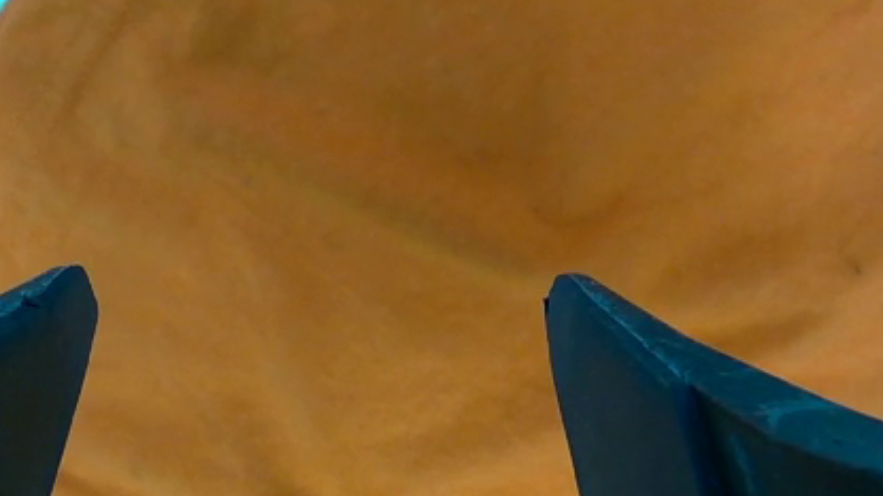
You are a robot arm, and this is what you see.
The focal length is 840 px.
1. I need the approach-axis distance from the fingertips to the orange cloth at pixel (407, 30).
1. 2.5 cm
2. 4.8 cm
2
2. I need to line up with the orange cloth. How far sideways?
1.7 cm right.
